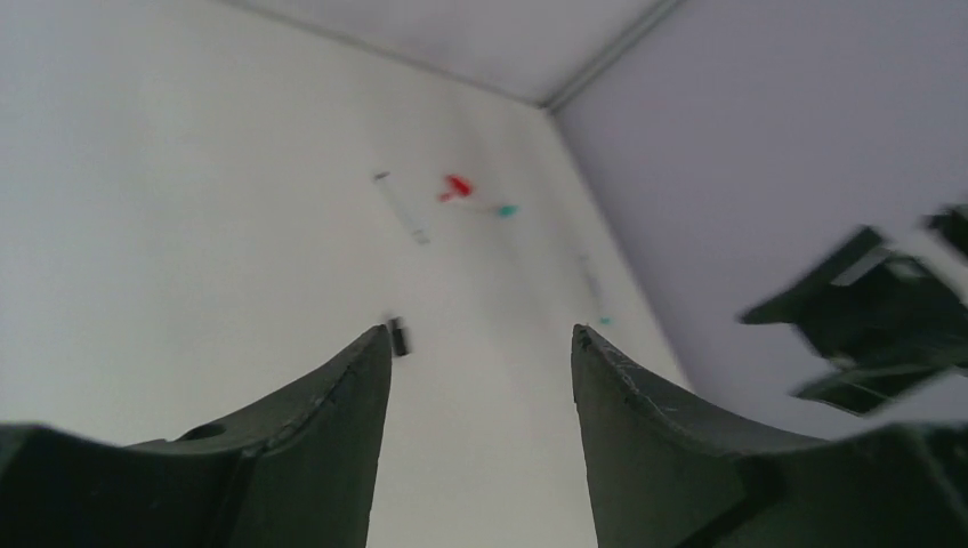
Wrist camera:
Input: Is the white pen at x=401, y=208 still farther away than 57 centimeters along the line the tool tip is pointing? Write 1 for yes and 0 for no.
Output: 0
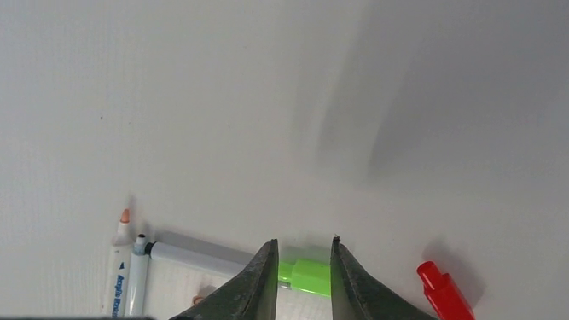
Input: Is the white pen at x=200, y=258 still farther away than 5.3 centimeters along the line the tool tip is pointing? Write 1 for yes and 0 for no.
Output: 0
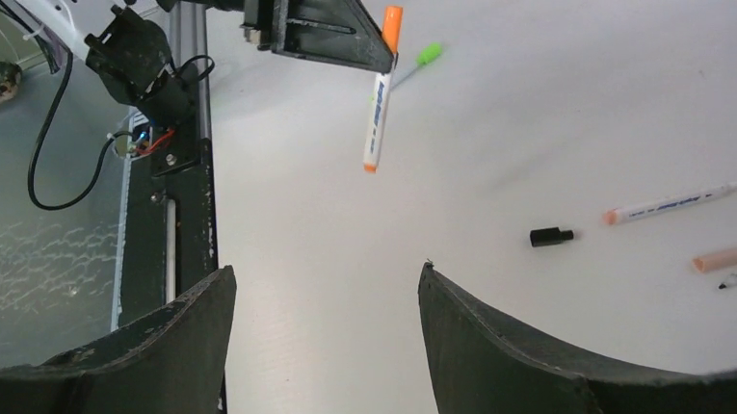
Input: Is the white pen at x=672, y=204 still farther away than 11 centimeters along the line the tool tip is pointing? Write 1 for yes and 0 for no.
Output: 1
